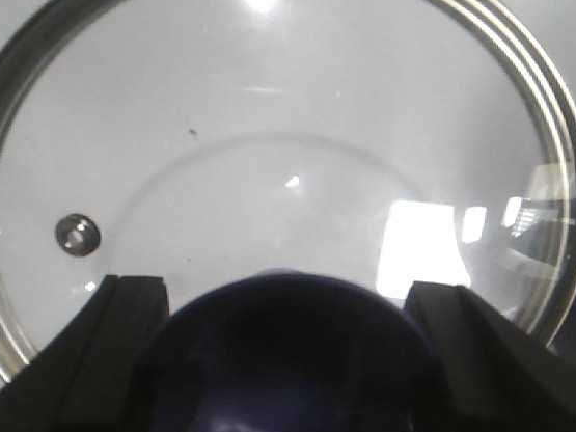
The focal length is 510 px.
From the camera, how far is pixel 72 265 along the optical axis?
22.6 cm

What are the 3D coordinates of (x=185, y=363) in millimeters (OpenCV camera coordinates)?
(-19, 28, 96)

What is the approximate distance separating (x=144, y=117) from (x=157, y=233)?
0.171 ft

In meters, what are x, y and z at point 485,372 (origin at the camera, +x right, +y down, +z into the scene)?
(0.033, 0.026, 0.088)

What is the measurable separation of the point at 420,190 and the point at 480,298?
13.5cm

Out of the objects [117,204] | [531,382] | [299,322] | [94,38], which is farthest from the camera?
[117,204]

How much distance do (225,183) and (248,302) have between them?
5.35 inches

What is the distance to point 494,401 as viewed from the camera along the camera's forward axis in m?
0.08

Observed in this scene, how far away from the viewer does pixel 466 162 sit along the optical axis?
225mm

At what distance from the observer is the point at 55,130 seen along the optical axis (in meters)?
0.21

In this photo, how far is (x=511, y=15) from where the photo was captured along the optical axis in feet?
0.64

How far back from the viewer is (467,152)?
0.23 meters

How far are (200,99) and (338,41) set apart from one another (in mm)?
63

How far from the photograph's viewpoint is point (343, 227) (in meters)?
0.24

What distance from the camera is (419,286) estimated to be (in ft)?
0.35

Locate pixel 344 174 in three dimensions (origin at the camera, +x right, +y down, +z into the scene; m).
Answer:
(0.025, -0.019, 0.229)

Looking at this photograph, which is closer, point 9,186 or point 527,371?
point 527,371

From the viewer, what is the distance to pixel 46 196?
21.7cm

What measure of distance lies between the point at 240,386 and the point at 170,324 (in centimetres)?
2.0

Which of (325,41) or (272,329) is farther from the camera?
(325,41)

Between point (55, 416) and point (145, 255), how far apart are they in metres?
0.17

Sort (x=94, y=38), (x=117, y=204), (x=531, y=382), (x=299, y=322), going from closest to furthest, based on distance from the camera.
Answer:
(x=531, y=382)
(x=299, y=322)
(x=94, y=38)
(x=117, y=204)

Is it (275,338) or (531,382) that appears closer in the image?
(531,382)
